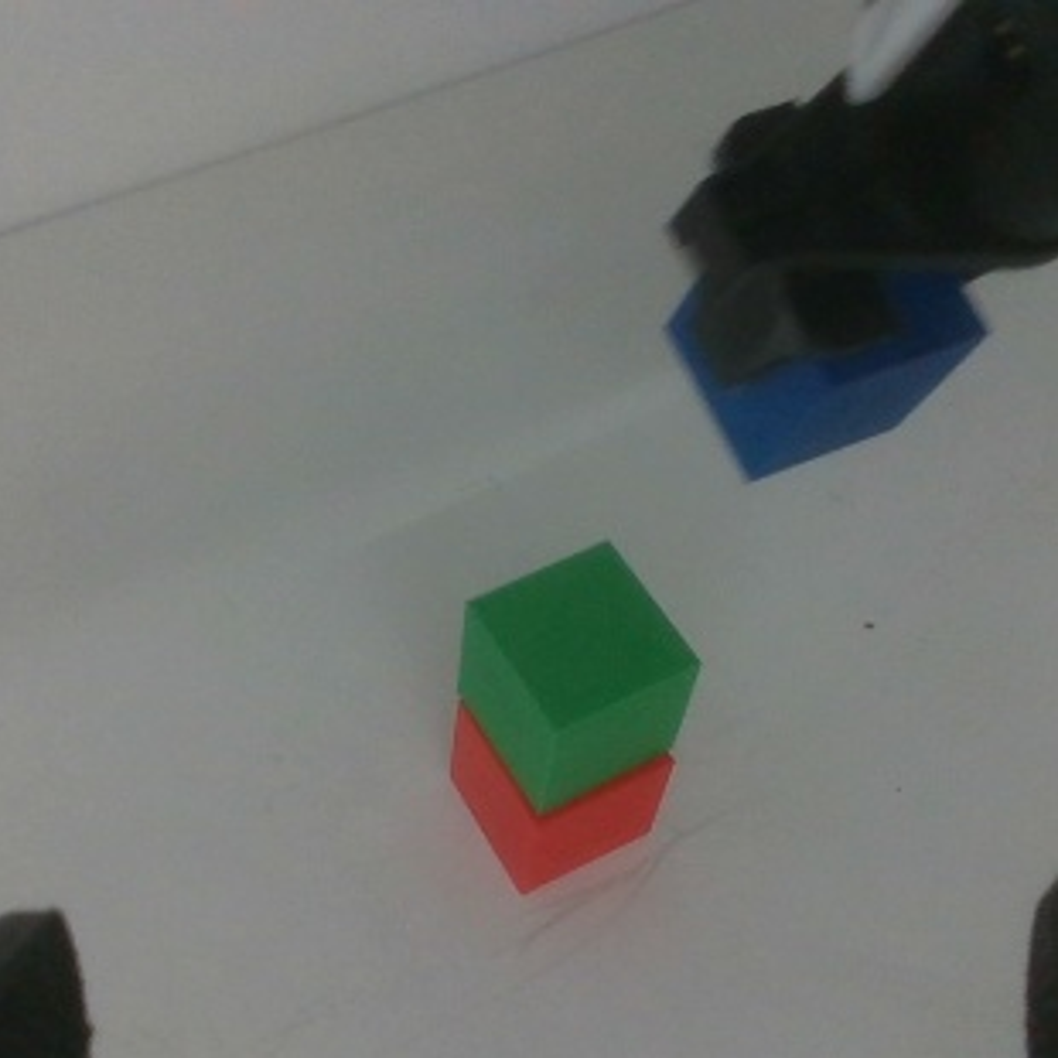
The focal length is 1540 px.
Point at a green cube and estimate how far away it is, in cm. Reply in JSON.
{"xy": [575, 660], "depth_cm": 43.4}
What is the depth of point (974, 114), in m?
0.295
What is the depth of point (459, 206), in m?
0.716
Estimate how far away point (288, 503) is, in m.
0.603
